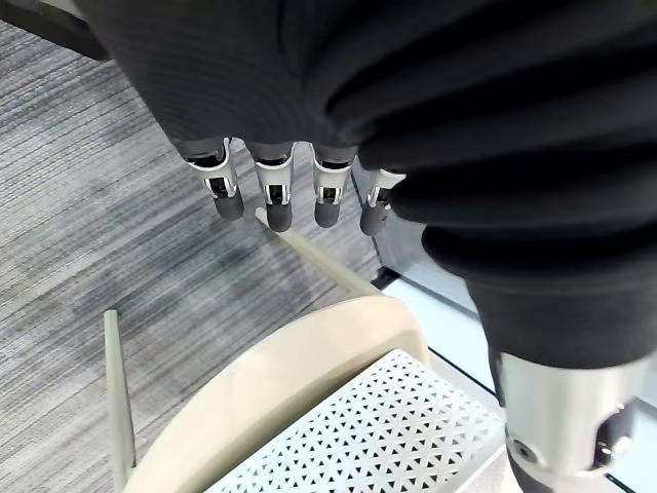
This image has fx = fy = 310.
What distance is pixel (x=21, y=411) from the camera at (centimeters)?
56.4 centimeters

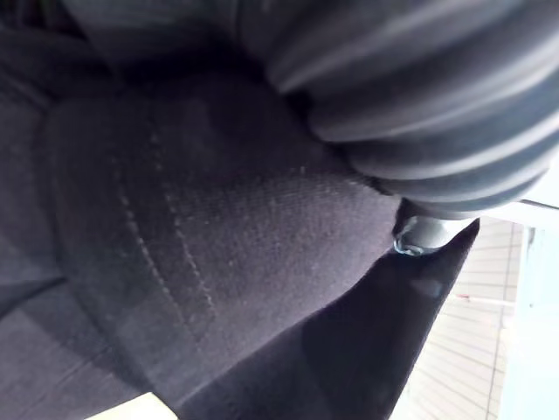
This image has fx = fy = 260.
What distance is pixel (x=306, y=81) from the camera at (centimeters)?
6.6 centimeters

